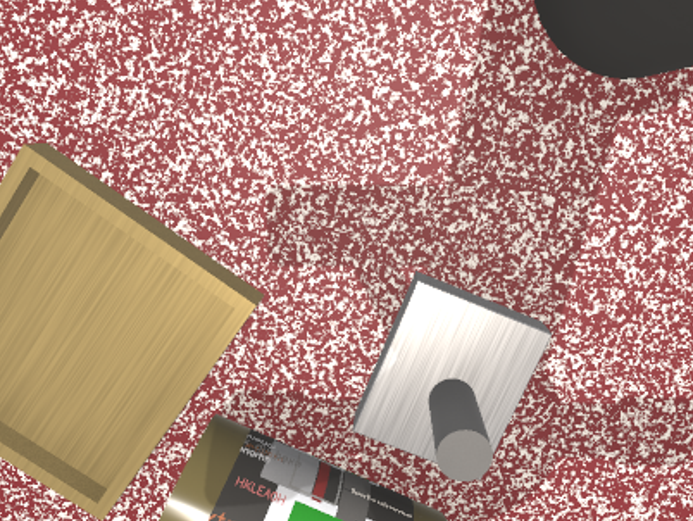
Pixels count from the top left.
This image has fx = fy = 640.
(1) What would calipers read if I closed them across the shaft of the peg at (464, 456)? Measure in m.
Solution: 0.02 m
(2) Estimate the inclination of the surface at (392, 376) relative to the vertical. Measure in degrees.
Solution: 90°
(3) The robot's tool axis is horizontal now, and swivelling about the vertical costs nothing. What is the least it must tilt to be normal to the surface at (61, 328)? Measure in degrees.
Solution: 90°
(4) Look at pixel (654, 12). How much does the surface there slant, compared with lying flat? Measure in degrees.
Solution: 90°
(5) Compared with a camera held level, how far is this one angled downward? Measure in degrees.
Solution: 78°
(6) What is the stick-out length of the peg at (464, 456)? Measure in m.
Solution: 0.04 m
